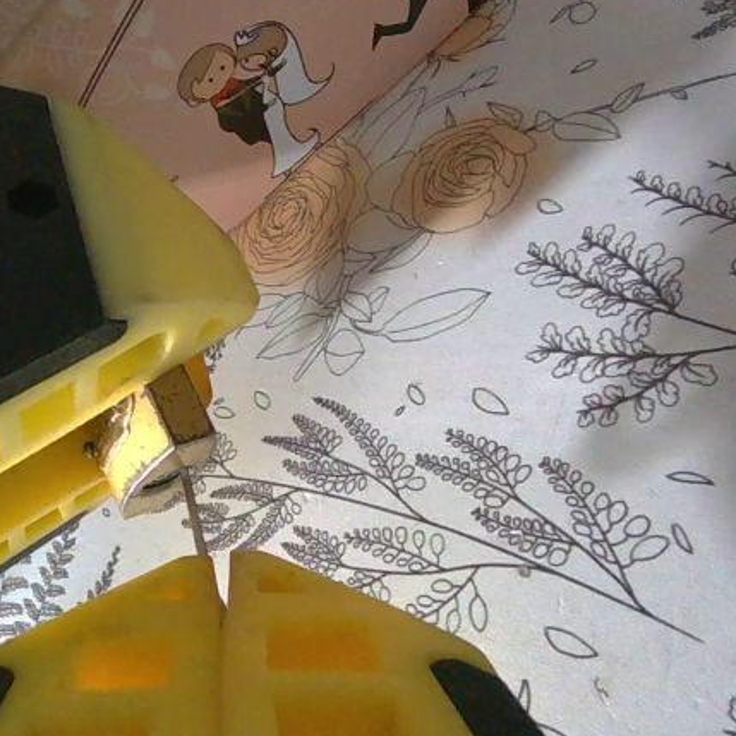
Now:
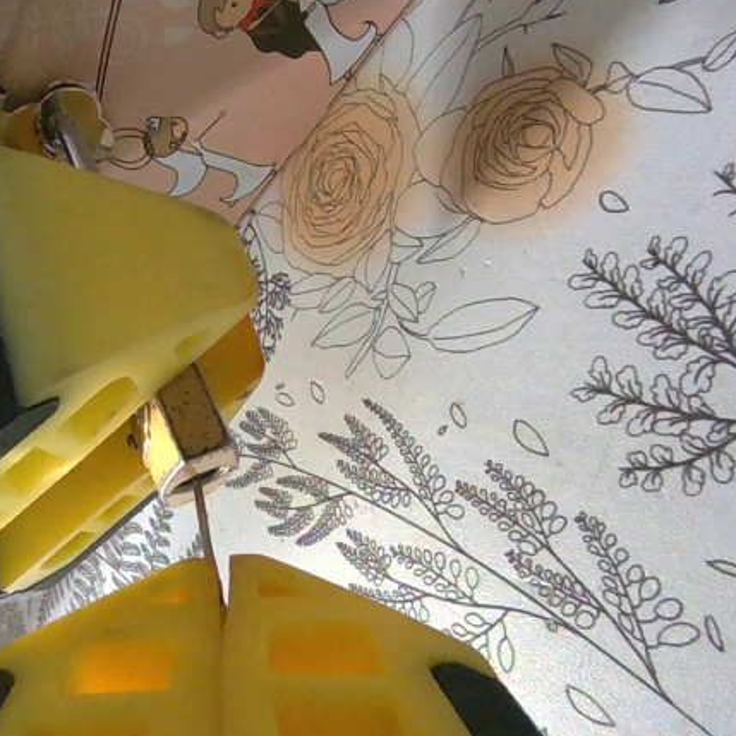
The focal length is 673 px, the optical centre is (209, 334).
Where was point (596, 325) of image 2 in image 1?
[543, 299]
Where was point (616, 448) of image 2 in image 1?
[572, 395]
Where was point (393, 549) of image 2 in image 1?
[348, 535]
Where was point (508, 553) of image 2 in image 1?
[475, 511]
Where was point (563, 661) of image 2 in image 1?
[539, 603]
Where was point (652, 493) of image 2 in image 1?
[609, 427]
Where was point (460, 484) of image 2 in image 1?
[420, 457]
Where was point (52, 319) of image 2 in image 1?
moved
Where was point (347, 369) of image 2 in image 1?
[296, 374]
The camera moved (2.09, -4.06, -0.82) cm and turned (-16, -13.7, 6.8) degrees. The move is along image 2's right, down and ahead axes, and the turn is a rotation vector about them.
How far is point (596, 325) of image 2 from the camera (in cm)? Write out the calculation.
Same point in image 1: (543, 299)
Lens distortion: small
Corrected for the turn = (543, 299) rotated by (16, 13.7, -6.8) degrees = (791, 15)
Parallax in y = 15 − 325 = -310 px
Pixels from centre = 15 − 334 = -319 px
Depth = (focal length × move down − pixels from centre × move ahead) ÷ parallax = (673 × (-4.06) − (-319) × (-0.82)) ÷ (-310) = (-2732.38 − 261.58) ÷ (-310) = -2993.96 ÷ (-310) = 9.7 cm
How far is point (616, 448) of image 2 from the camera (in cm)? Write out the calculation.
Same point in image 1: (572, 395)
Lens distortion: small
Corrected for the turn = (572, 395) rotated by (16, 13.7, -6.8) degrees = (824, 134)
Parallax in y = 134 − 448 = -314 px
Pixels from centre = 134 − 334 = -200 px
Depth = (focal length × move down − pixels from centre × move ahead) ÷ parallax = (673 × (-4.06) − (-200) × (-0.82)) ÷ (-314) = (-2732.38 − 164) ÷ (-314) = -2896.38 ÷ (-314) = 9.2 cm
